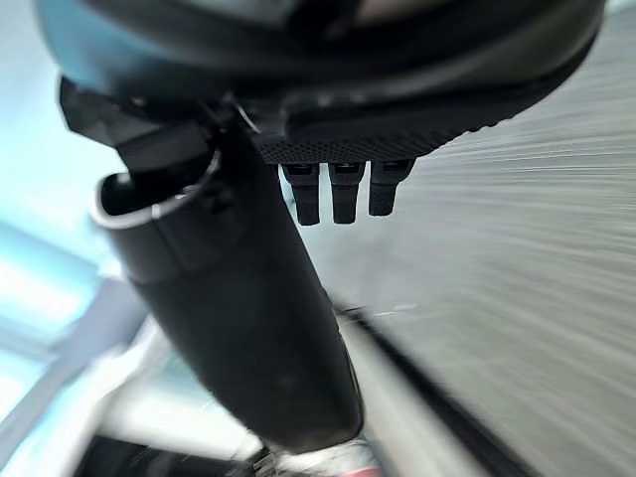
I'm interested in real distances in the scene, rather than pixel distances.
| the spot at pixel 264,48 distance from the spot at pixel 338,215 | 12 centimeters |
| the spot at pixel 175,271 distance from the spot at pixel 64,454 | 48 centimeters |
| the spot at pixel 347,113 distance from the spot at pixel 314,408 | 7 centimeters |
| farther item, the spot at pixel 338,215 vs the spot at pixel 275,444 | the spot at pixel 338,215 |
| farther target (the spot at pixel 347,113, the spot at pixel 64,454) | the spot at pixel 64,454 |
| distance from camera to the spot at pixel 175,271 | 6 centimeters |
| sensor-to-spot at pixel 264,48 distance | 4 centimeters |
